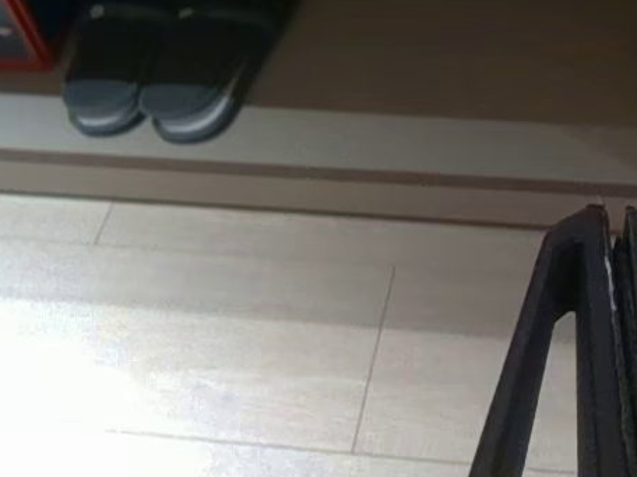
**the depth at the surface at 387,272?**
Close to 89.5 cm.

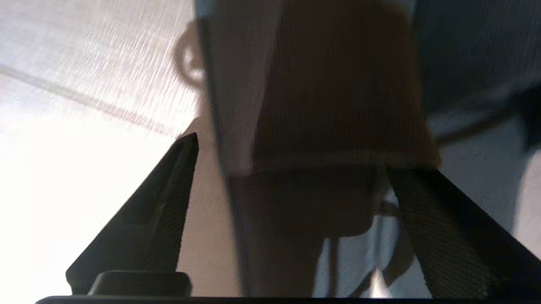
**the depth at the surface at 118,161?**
Close to 14.6 cm.

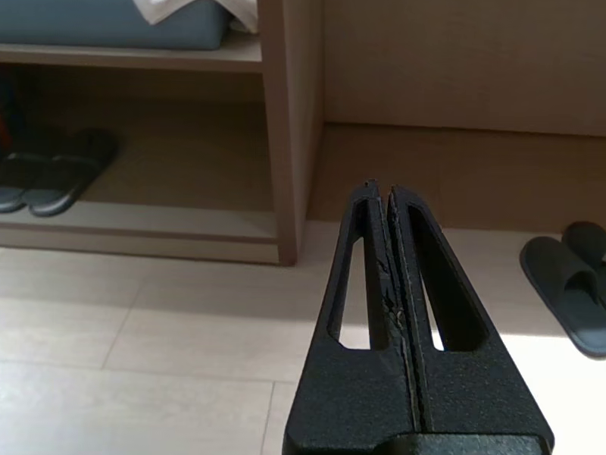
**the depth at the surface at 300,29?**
Close to 80.0 cm.

